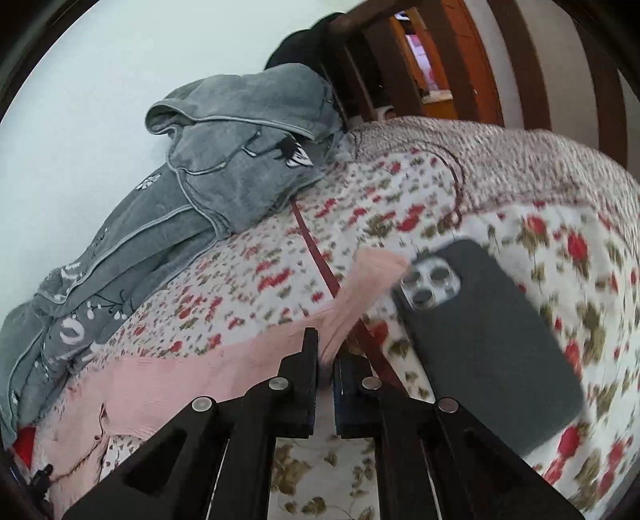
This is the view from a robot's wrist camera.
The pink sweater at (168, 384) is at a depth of 0.161 m.
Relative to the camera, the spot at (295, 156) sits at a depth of 0.361 m.
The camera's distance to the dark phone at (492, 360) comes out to 0.098 m.
